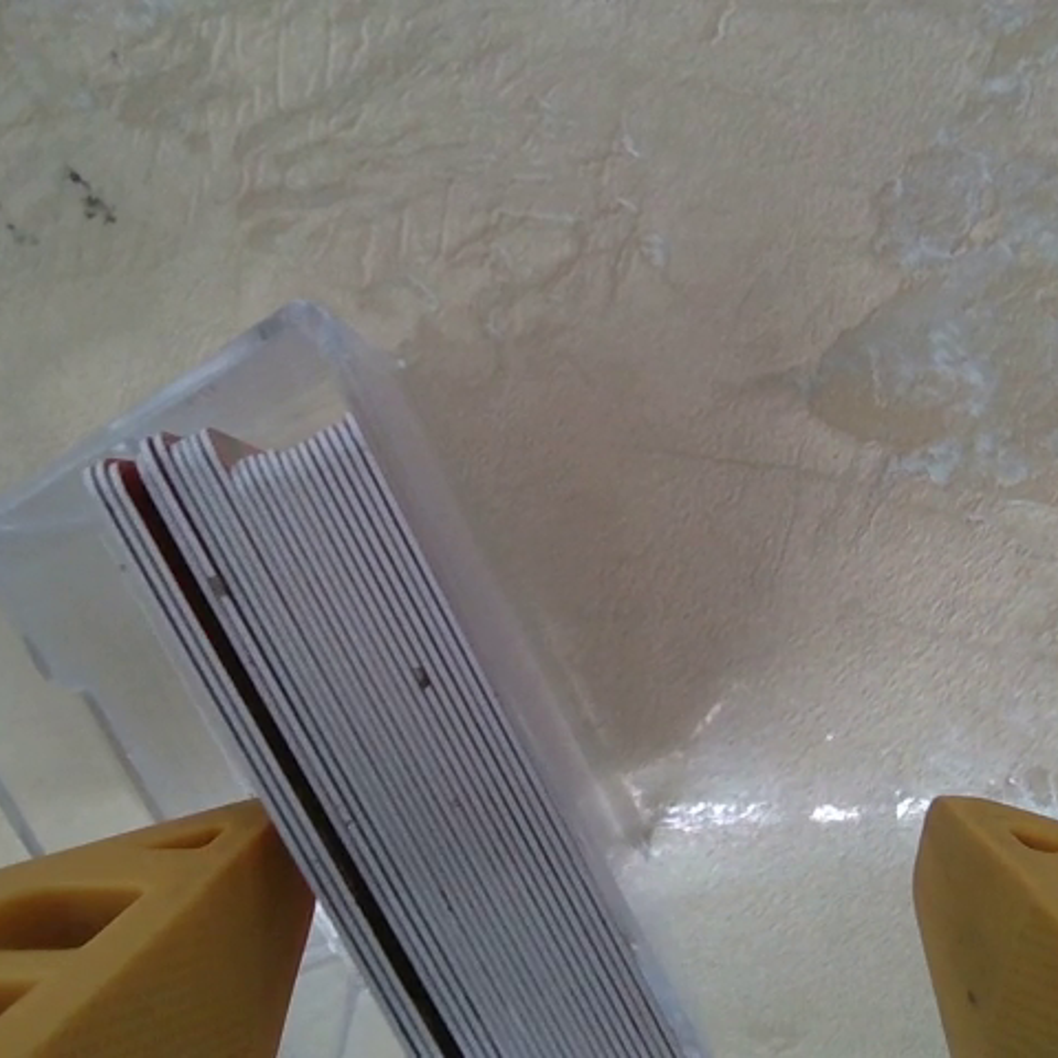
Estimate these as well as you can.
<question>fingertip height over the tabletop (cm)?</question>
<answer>6.3 cm</answer>
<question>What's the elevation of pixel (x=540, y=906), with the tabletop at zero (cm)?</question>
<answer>7.8 cm</answer>
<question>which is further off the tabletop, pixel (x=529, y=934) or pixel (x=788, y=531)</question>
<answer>pixel (x=529, y=934)</answer>
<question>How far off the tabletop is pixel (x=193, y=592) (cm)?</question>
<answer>8.3 cm</answer>
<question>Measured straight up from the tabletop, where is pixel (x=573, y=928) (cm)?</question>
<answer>7.8 cm</answer>
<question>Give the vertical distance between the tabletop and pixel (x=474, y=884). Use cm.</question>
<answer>7.9 cm</answer>
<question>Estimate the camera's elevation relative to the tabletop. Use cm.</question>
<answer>14.6 cm</answer>
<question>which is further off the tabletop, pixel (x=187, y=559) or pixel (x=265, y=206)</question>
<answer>pixel (x=187, y=559)</answer>
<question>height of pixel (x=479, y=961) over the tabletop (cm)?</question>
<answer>7.9 cm</answer>
